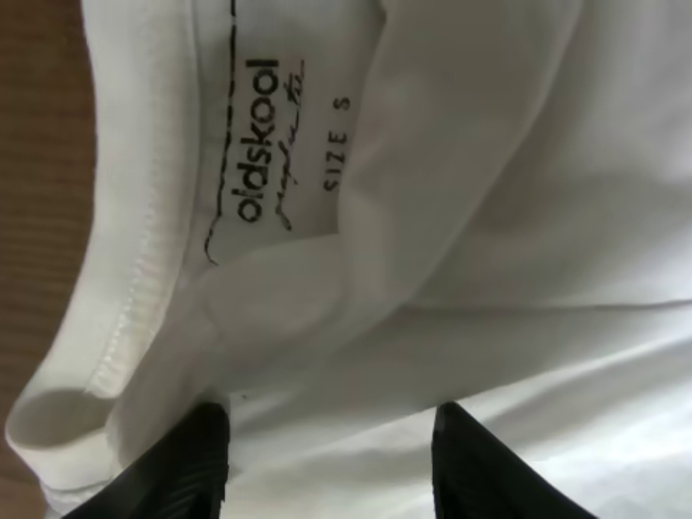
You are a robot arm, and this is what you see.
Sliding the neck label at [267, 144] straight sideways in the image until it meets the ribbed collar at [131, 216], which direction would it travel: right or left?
Left.
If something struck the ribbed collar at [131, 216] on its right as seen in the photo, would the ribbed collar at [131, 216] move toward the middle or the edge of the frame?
The edge.
